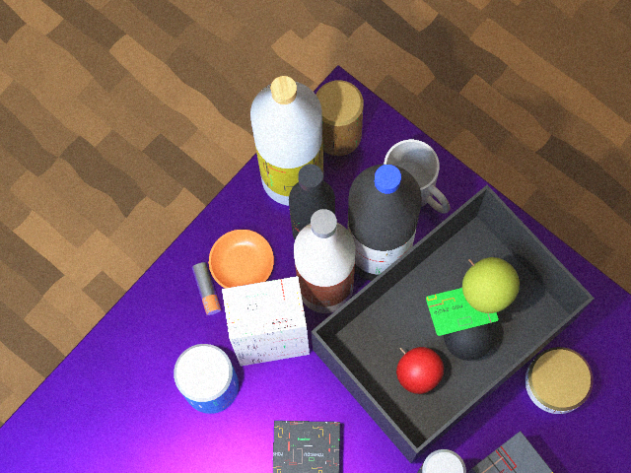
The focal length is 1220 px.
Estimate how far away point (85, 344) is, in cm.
165.8
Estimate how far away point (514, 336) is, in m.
1.648
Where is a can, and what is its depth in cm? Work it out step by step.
Position in the image: (206, 378)
Opposite edges: (181, 391), (232, 366)
Apparent size = √((232 − 181)² + (391 − 366)²) = 57 px
Real size ≈ 7.1 cm
Distance from the camera = focal length × real size / apparent size = 1220 × 7.1 / 57 = 152.0 cm
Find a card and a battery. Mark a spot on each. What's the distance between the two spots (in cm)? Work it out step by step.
Card: pixel (455, 312), depth ≈ 158.7 cm
Battery: pixel (206, 289), depth ≈ 165.5 cm
Offset in the image plane ≈ 33.1 cm
Depth offset = 165.5 − 158.7 = 6.8 cm
Total distance = √(offset in the image plane² + depth offset²) = √(33.1² + 6.8²) = 33.8 cm
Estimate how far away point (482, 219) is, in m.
1.686
